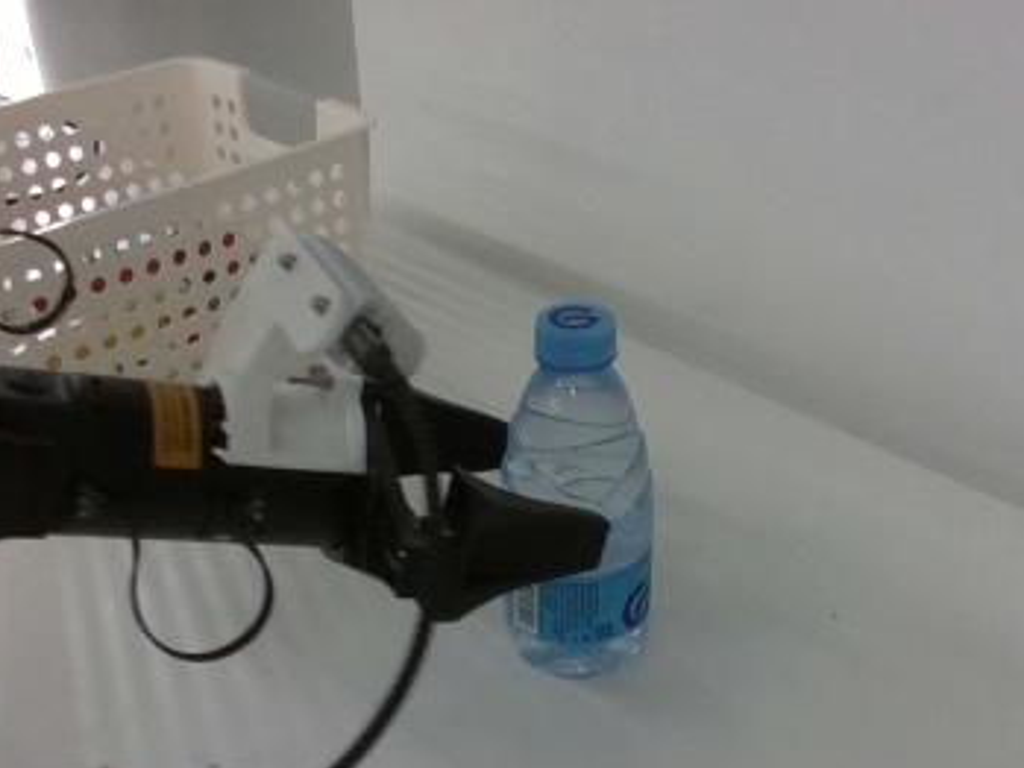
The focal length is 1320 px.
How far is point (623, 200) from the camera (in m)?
0.877
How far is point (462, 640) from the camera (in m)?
0.600
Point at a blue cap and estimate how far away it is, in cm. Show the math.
Position in the image: (573, 326)
Endpoints: (535, 337), (614, 337)
Size in the image = 614 - 535 = 79 px
Actual size ≈ 3.0 cm
Depth = focal length × actual size / size in the image = 1320 × 3.0 / 79 = 50.1 cm
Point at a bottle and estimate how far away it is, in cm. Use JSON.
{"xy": [573, 464], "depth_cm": 52.2}
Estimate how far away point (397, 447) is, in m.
0.471
